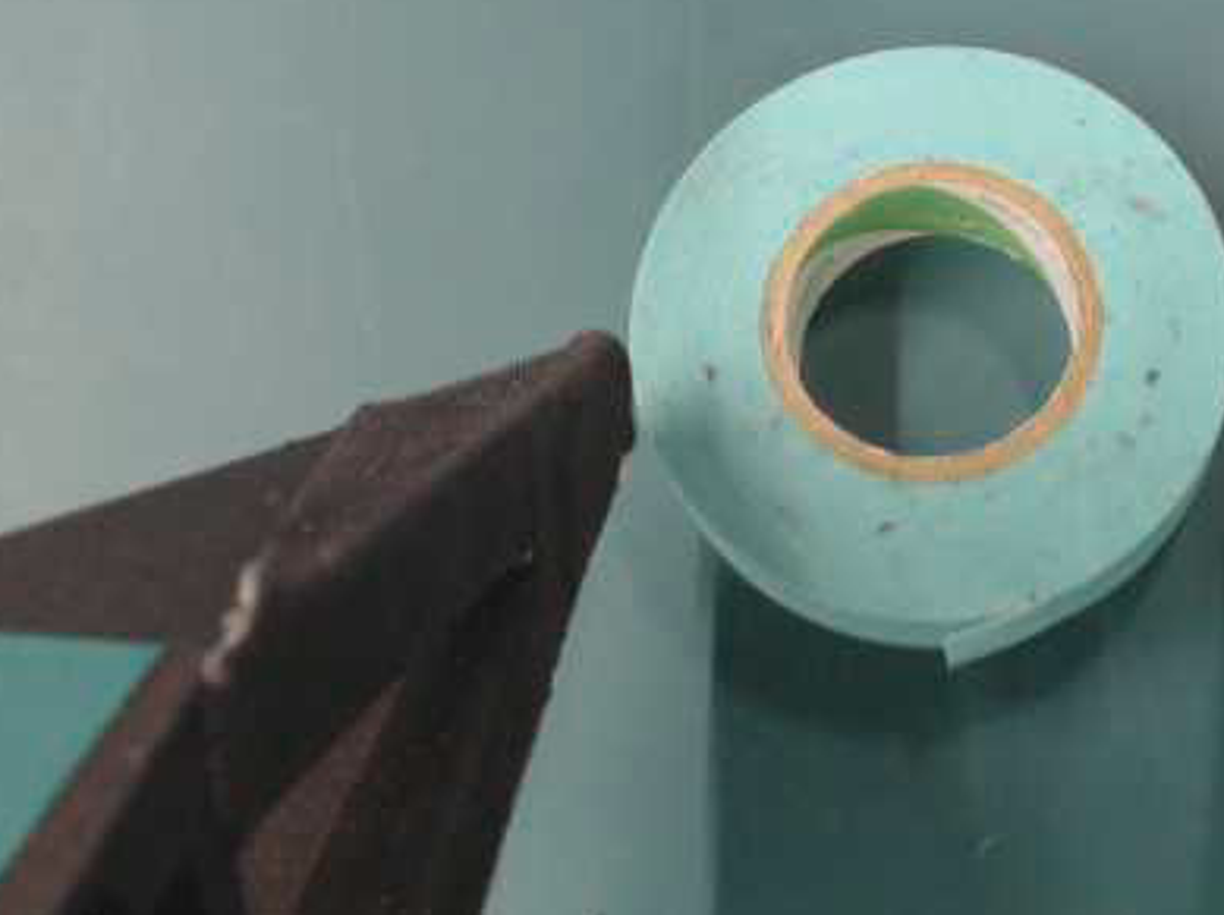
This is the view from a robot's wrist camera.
> I want to know how far the tape located at x=958, y=554 is from the camera.
A: 17.2 centimeters B: 10.2 centimeters
A
> Planning a pinch grasp on the tape located at x=958, y=554: how wide is it?
A: 3.8 centimeters B: 5.3 centimeters C: 1.9 centimeters D: 2.7 centimeters
B
